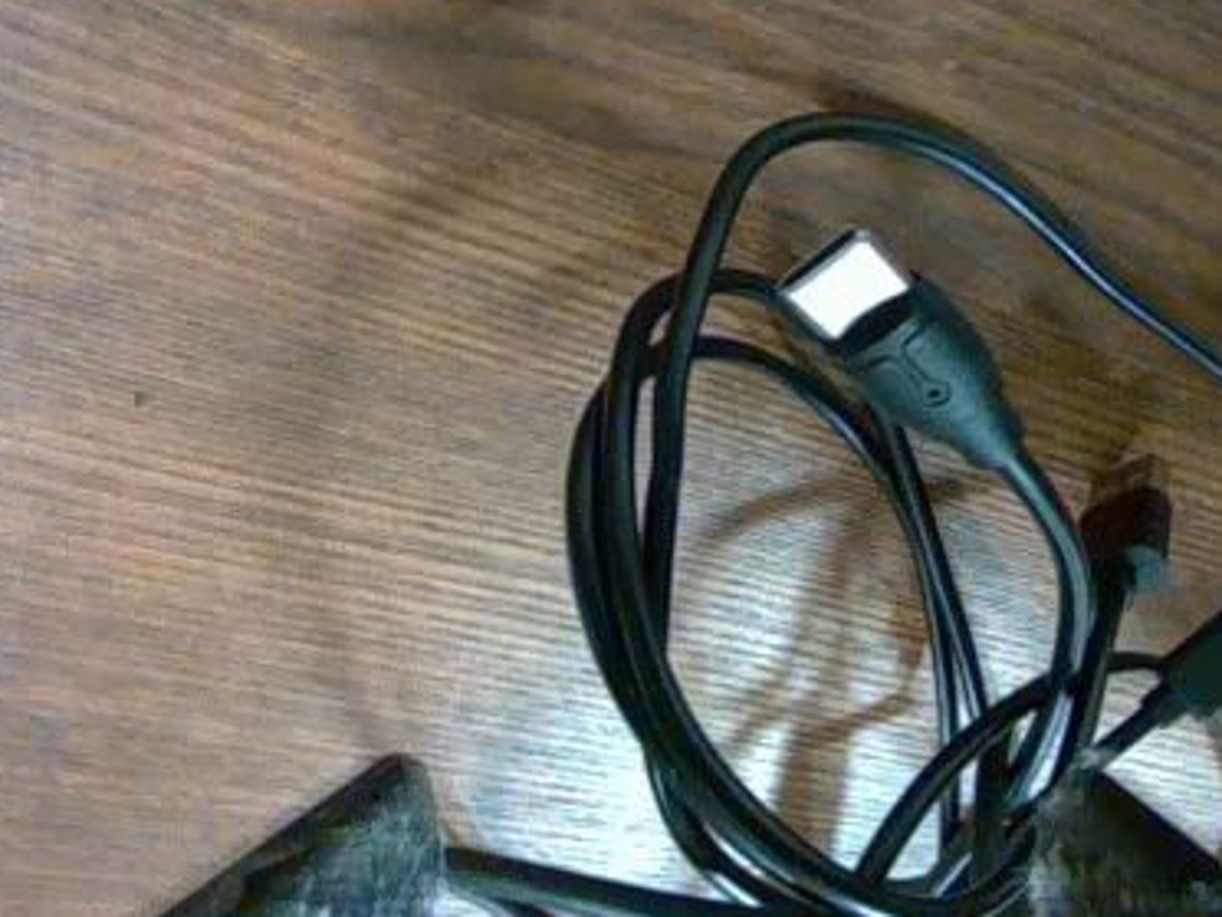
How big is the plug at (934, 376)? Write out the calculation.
Physical size: about 3.7 cm
Edge pixels: (816, 258), (1016, 458)
Size in the image = sqrt((1016 - 816)^2 + (458 - 258)^2) = 283 px
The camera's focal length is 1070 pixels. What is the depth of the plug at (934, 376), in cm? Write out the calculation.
Distance = focal length * physical size / size in the image = 1070 * 3.7 / 283 = 14.0 cm
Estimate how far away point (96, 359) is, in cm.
12.9
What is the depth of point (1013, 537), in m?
0.176
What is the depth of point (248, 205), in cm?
12.6
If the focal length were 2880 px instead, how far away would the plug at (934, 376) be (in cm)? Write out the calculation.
Distance = focal length * physical size / size in the image = 2880 * 3.7 / 283 = 37.7 cm
